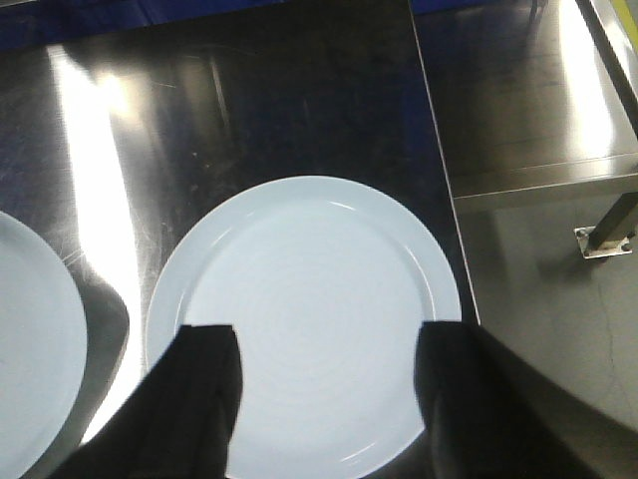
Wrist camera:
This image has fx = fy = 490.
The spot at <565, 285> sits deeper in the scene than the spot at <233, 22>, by 64.2 cm.
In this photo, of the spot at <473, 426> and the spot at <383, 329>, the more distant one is the spot at <383, 329>.
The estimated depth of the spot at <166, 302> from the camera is 30.9 cm.
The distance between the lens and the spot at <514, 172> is 80.7 cm.
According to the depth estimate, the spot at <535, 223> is 117.5 cm from the camera.
